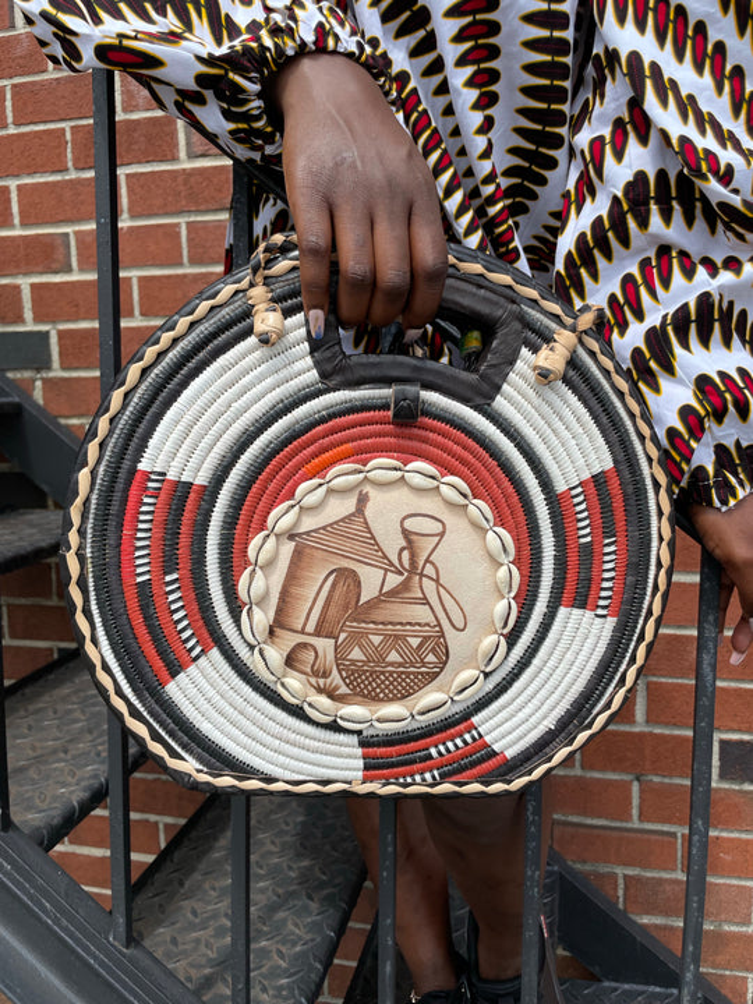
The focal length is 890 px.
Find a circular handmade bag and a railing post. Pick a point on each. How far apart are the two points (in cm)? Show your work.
Circular handmade bag: at (370, 543), depth ≈ 49.7 cm
Railing post: at (106, 384), depth ≈ 60.7 cm
Offset in the image plane ≈ 20.8 cm
Depth offset = 60.7 - 49.7 = 11.0 cm
Straight-line distance = √(offset in the image plane² + depth offset²) = √(20.8² + 11.0²) = 23.5 cm
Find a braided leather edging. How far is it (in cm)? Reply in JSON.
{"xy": [357, 787], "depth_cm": 53.3}
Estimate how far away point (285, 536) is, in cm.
49.8
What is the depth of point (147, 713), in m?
0.521
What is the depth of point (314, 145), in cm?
45.0
